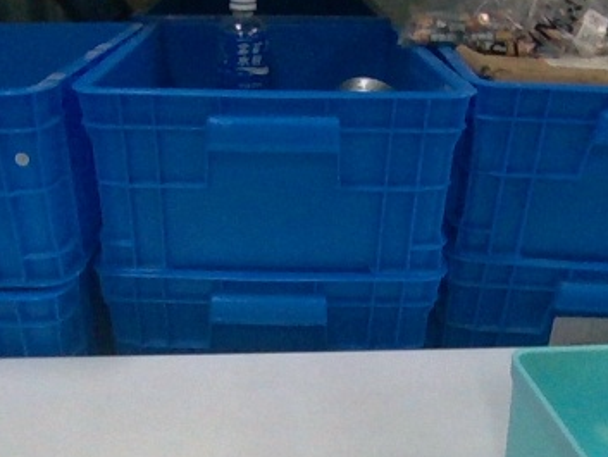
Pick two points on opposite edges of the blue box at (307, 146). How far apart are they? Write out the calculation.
Physical size ≈ 28.9 cm
Edge pixels: (93, 146), (453, 146)
Apparent size = 453 − 93 = 360 px
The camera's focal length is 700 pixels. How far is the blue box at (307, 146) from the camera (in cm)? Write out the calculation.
Distance from the camera = focal length × physical size ÷ apparent size = 700 × 28.9 ÷ 360 = 56.2 cm
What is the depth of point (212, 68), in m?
0.897
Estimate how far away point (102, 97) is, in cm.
53.6
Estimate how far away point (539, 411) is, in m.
0.370
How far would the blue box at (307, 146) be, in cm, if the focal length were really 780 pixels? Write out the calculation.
Distance from the camera = focal length × physical size ÷ apparent size = 780 × 28.9 ÷ 360 = 62.6 cm
